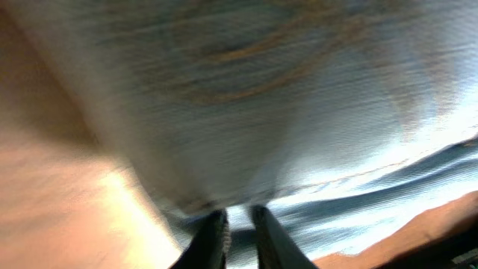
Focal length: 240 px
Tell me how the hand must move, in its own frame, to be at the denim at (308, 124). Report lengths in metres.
0.028 m right, 0.032 m up, 0.020 m forward
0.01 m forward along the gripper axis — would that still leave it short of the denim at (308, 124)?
Yep
